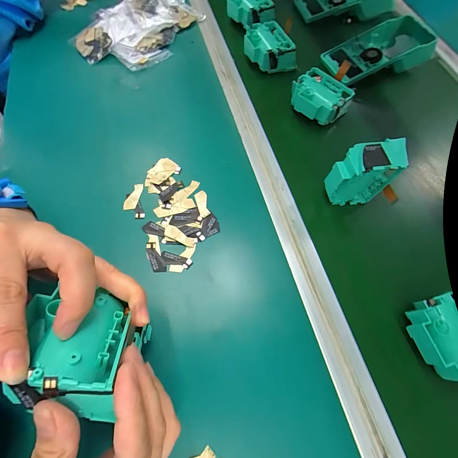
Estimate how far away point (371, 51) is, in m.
0.395
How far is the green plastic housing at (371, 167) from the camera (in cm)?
29.6
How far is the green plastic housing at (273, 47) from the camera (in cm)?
41.2
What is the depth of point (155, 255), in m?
0.269
